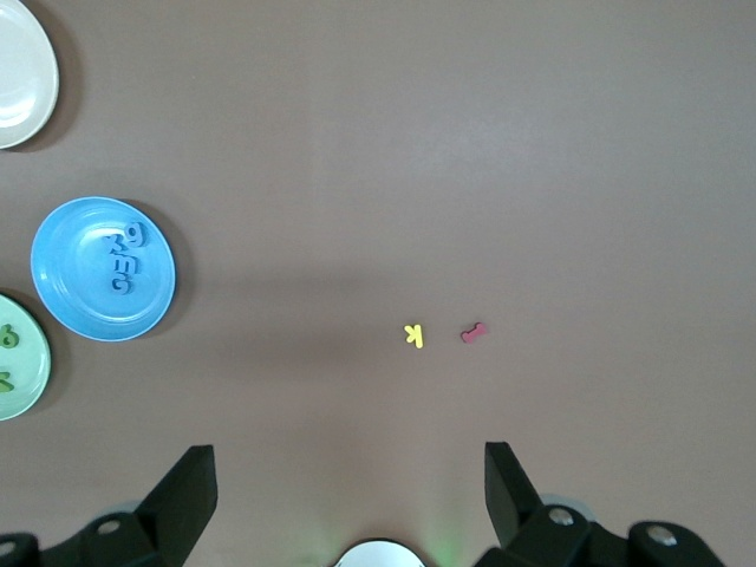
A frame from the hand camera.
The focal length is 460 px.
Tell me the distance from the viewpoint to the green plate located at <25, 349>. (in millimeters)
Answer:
roughly 652 millimeters
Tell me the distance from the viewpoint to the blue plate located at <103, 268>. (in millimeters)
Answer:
roughly 628 millimeters
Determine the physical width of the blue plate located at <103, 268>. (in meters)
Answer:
roughly 0.191 meters
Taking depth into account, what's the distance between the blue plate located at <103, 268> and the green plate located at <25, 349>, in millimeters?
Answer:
roughly 173 millimeters
